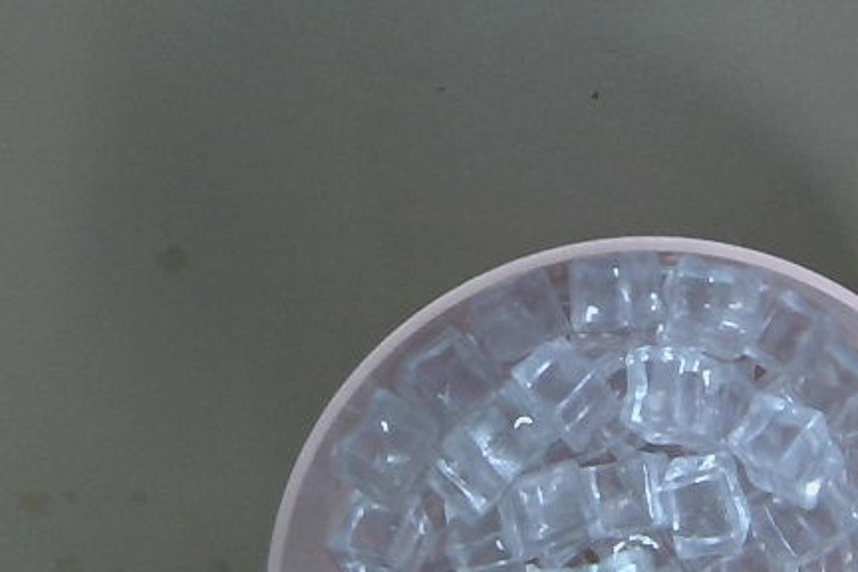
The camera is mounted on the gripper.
<question>Would you mind estimating how wide the ice at pixel column 787, row 449 is? Report lengths in cm. Leave out the unit.</question>
<answer>2.9</answer>
<question>the depth at the ice at pixel column 787, row 449? Report lengths in cm. Leave out the unit.</question>
<answer>25.7</answer>
